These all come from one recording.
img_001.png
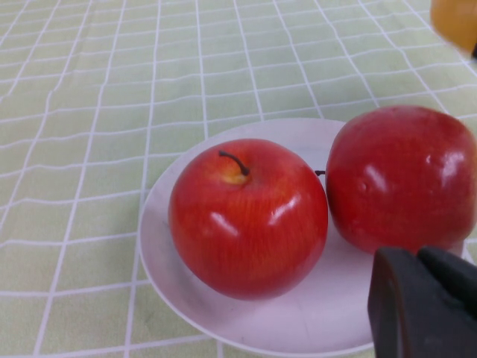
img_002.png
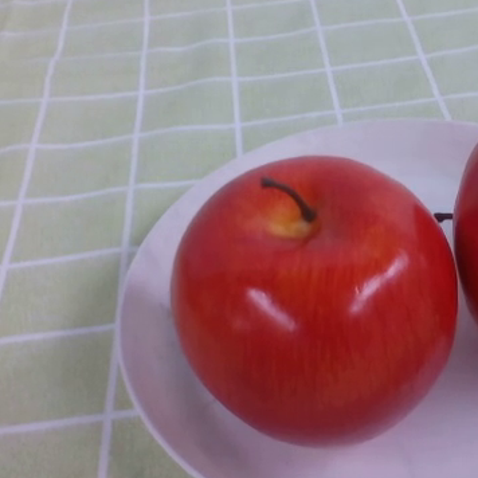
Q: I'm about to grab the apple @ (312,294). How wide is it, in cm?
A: 7.8 centimeters
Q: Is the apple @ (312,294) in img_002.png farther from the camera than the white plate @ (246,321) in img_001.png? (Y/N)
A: N
